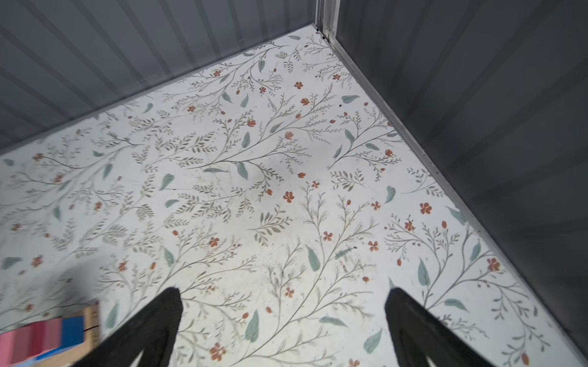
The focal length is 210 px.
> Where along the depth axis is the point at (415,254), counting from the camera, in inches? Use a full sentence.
The range from the camera to the point at (415,254) is 11.5 in.
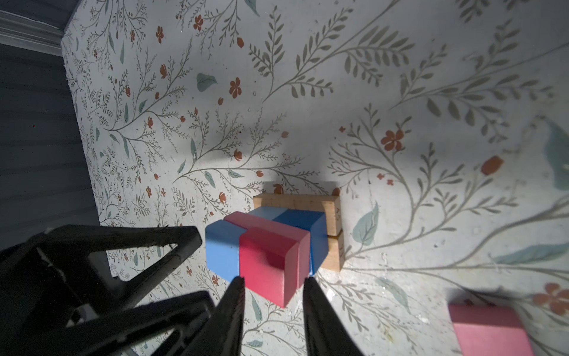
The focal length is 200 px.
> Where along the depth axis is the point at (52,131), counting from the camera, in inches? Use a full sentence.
The range from the camera to the point at (52,131) is 19.1 in.
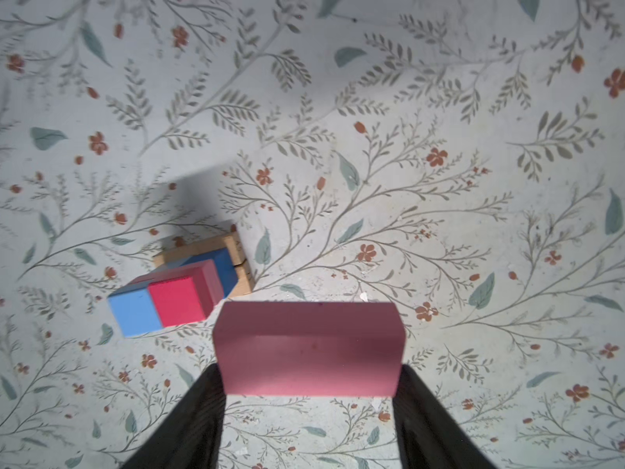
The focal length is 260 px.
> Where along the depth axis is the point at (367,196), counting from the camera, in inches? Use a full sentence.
The range from the camera to the point at (367,196) is 8.5 in.
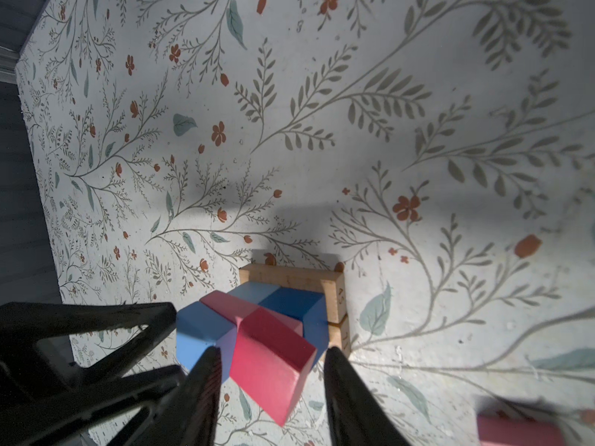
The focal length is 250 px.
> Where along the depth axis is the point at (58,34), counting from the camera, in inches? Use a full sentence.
The range from the camera to the point at (58,34) is 11.8 in.
